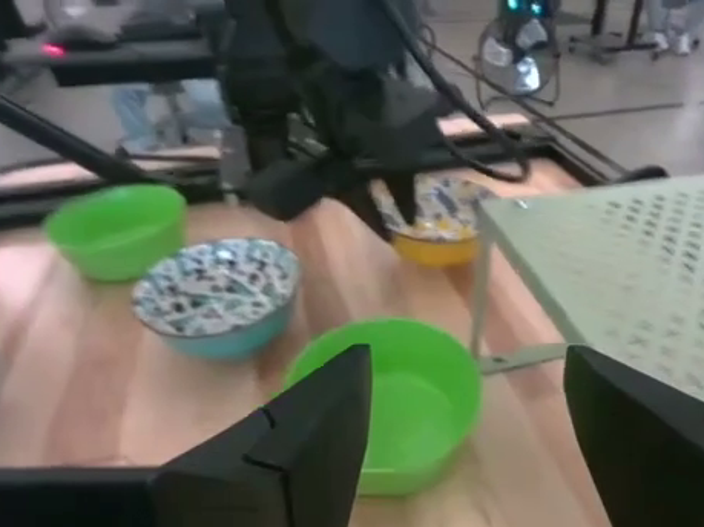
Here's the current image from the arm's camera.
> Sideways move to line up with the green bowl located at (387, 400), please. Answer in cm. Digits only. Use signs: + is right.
-3.5
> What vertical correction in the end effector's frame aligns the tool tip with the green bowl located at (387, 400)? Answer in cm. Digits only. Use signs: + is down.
14.3
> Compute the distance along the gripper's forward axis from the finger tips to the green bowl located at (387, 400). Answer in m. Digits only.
0.196
